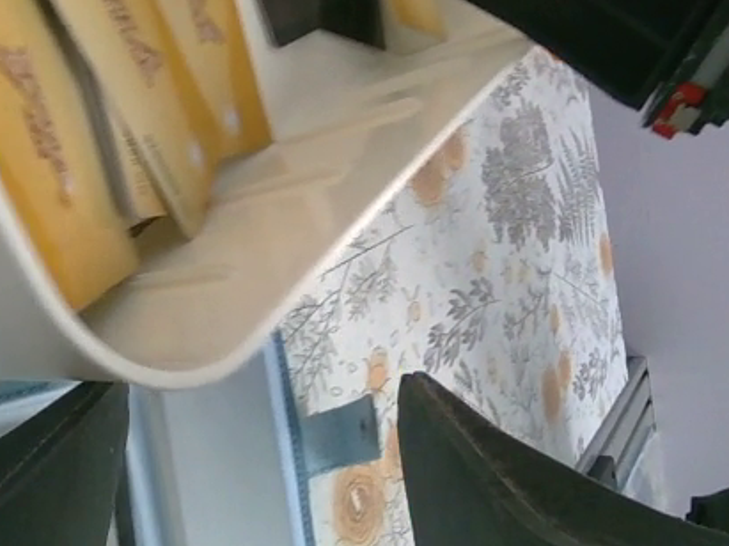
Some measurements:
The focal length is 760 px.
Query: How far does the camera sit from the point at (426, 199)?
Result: 38.8 cm.
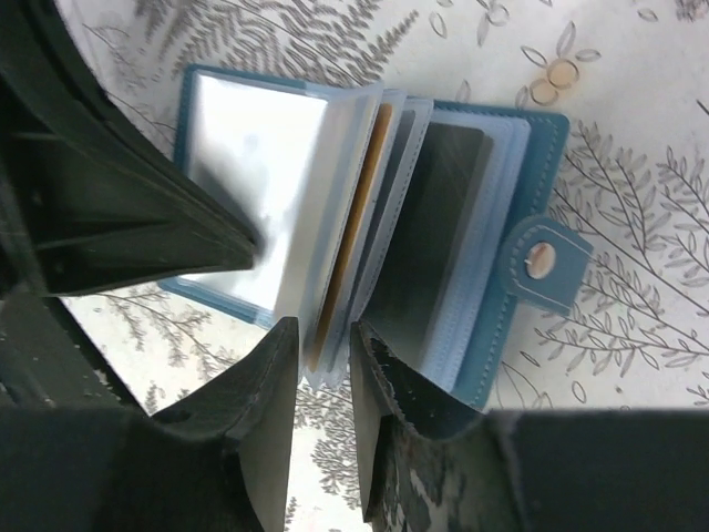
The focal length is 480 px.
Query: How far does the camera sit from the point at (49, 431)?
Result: 3.1 cm.
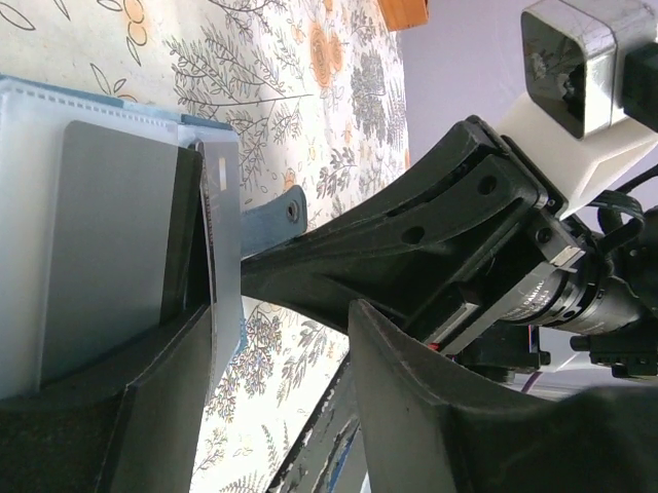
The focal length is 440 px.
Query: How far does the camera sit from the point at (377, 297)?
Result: 20.5 cm.
